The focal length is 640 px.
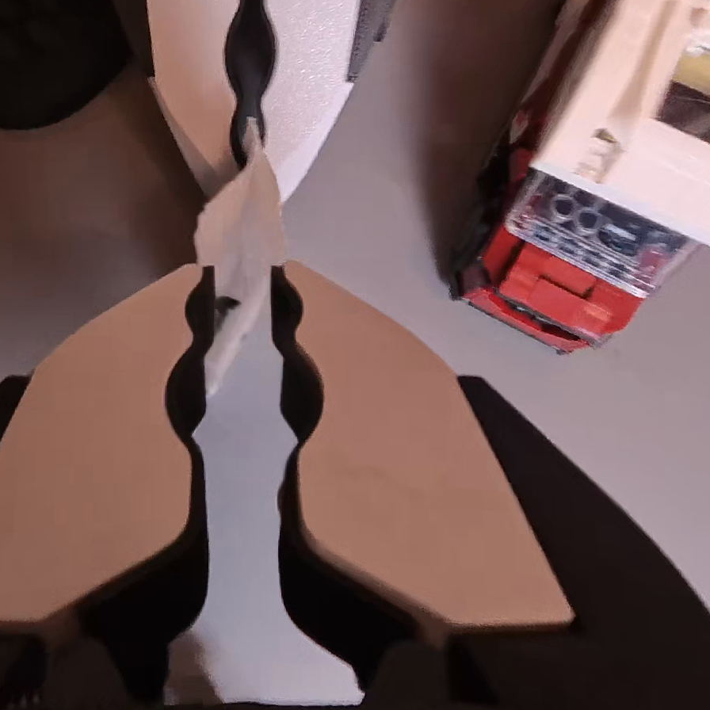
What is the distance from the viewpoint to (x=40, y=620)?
0.198ft

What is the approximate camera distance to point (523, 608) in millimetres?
70

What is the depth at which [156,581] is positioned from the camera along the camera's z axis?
0.221 ft

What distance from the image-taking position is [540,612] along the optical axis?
70 millimetres

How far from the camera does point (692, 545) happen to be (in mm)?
248

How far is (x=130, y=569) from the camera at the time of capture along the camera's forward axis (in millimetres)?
66

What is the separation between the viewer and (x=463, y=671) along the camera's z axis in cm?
6.6
